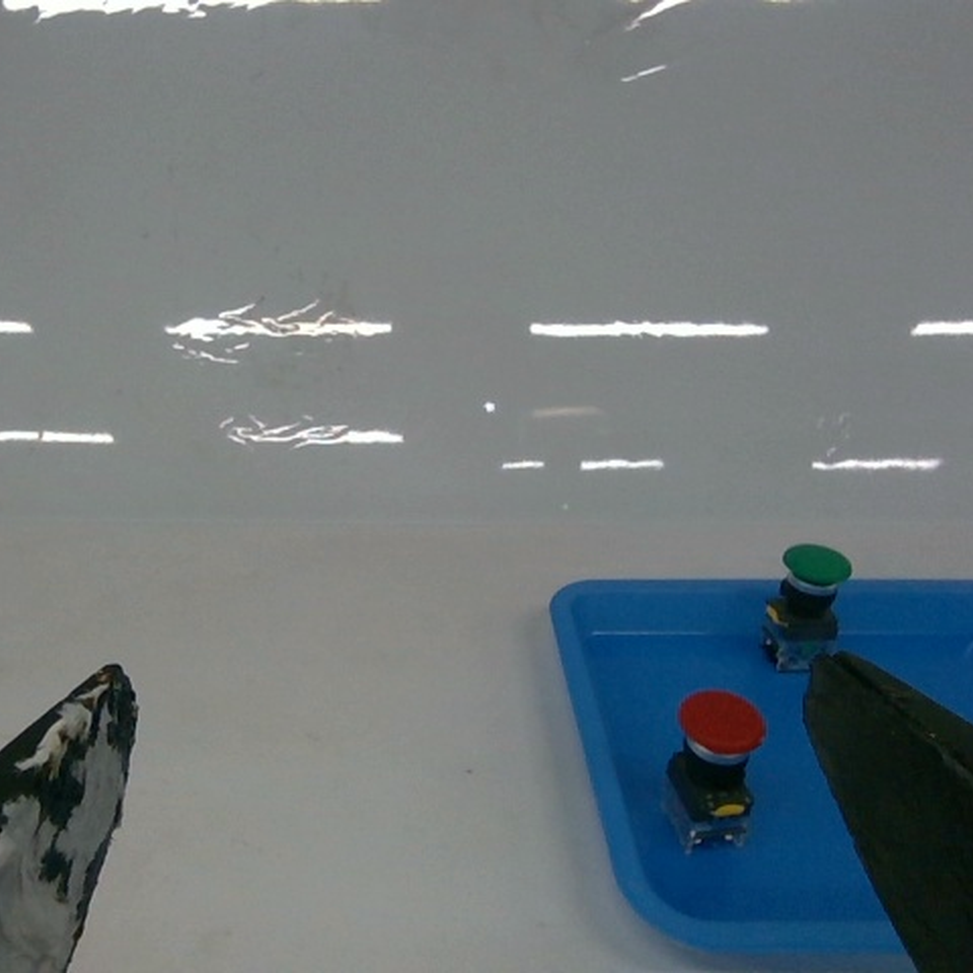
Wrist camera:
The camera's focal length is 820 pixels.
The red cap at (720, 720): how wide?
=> 3.8 centimeters
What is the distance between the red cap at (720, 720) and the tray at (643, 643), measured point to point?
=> 16.5 centimeters
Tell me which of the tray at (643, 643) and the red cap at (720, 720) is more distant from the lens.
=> the tray
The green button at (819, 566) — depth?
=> 48.2 centimeters
